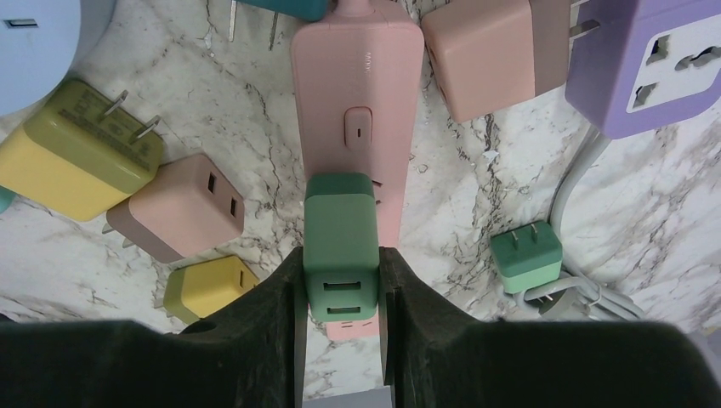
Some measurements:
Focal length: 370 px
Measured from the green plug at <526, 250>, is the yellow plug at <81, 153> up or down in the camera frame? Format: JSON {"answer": "up"}
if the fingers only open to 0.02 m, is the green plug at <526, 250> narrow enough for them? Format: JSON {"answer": false}
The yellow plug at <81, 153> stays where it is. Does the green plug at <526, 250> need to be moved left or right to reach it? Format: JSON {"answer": "left"}
